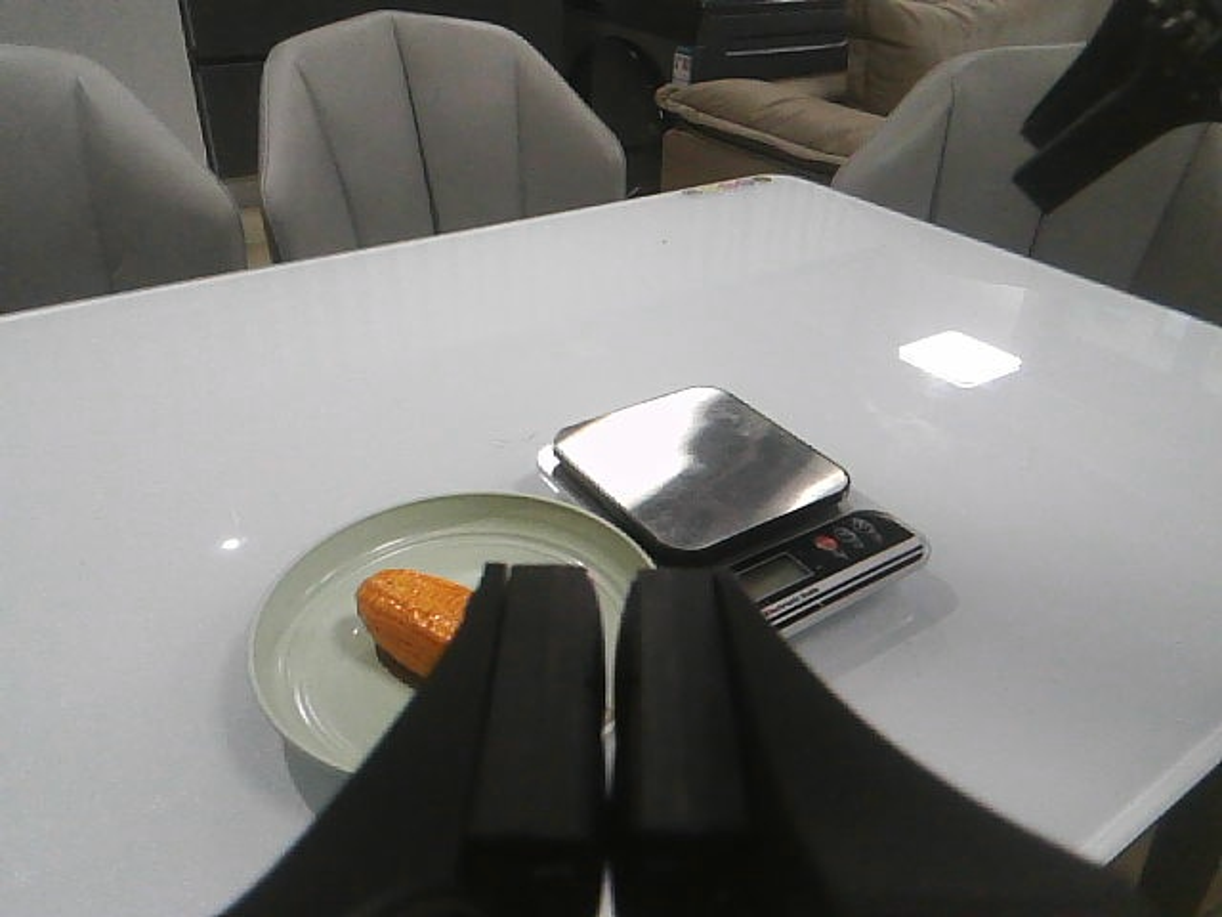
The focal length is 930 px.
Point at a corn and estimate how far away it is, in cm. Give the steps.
Location: (411, 608)
Endpoints: (389, 668), (421, 572)
Span in the image = √((421 - 389)² + (668 - 572)²) = 101 px
True span ≈ 4.8 cm
Distance = focal length · true span / span in the image = 930 · 4.8 / 101 = 44.2 cm
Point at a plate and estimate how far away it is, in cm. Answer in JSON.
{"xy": [316, 661], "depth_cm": 44.2}
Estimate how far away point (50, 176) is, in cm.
99.4
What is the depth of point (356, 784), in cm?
7.4
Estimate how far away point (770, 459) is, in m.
0.56
